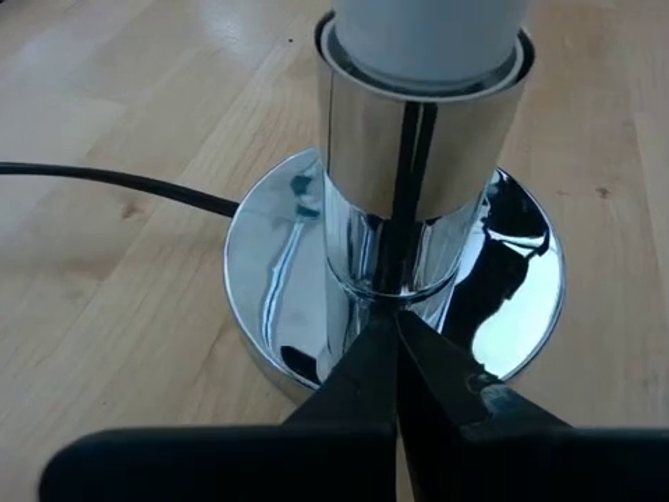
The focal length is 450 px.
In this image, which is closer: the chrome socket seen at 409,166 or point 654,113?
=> The chrome socket seen at 409,166 sits closer.
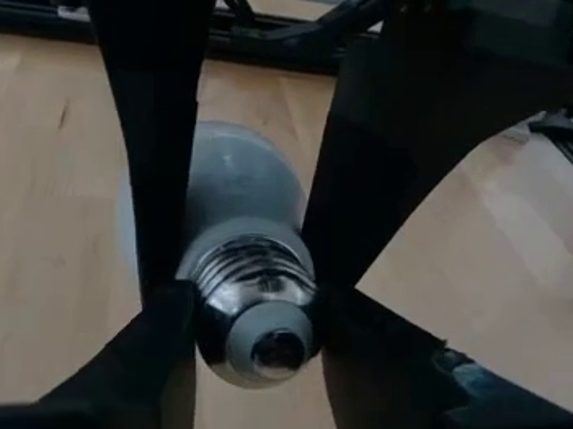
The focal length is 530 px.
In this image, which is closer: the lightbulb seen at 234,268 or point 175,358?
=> Point 175,358 sits closer.
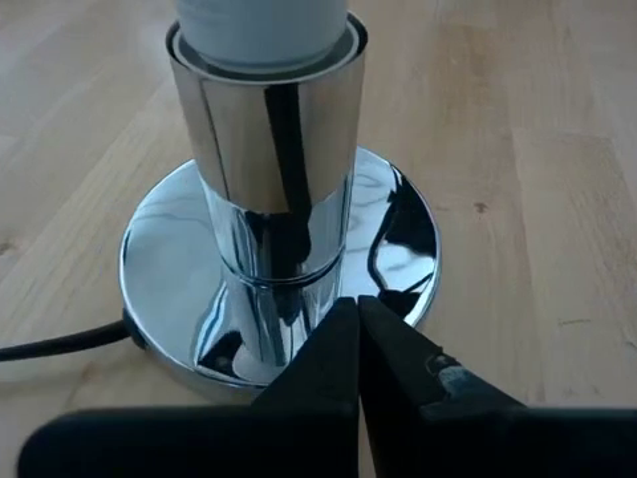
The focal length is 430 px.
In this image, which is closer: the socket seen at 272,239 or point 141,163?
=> The socket seen at 272,239 sits closer.
